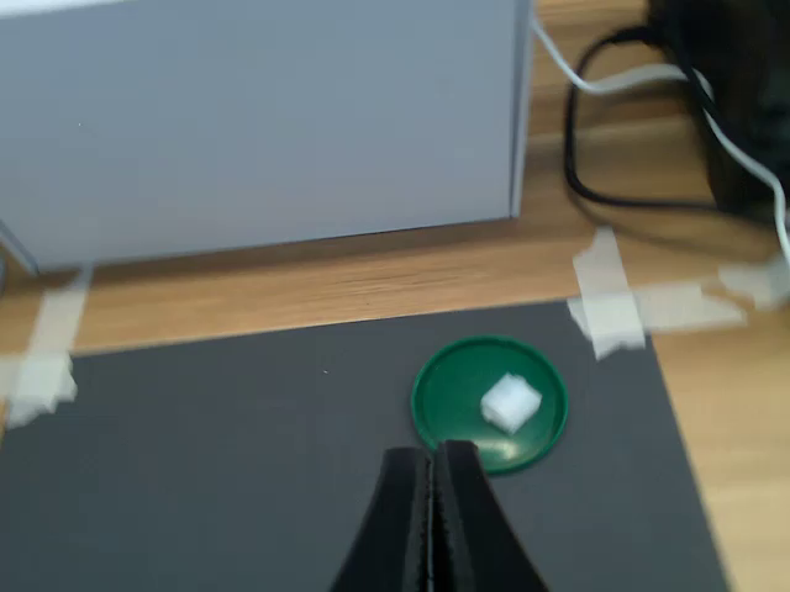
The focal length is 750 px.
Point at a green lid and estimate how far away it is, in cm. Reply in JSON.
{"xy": [459, 375], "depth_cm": 44.1}
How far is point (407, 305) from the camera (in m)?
0.475
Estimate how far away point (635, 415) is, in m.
0.421
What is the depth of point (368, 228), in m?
0.504
